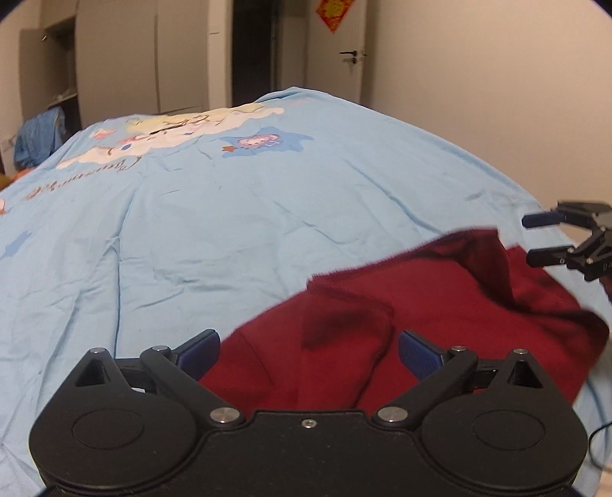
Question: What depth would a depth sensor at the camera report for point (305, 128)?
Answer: 81.6 centimeters

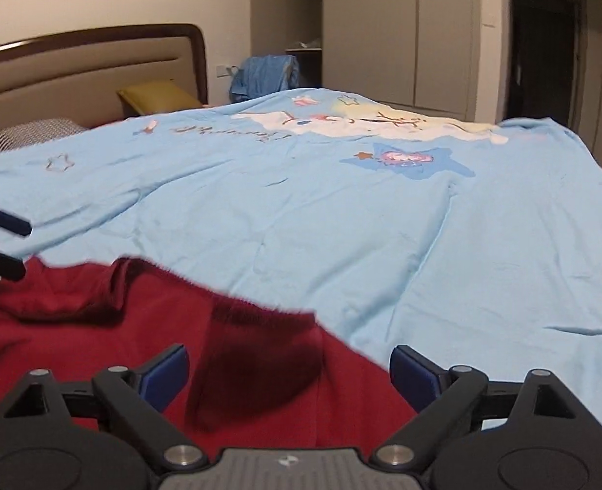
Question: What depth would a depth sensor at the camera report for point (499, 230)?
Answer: 42.4 centimeters

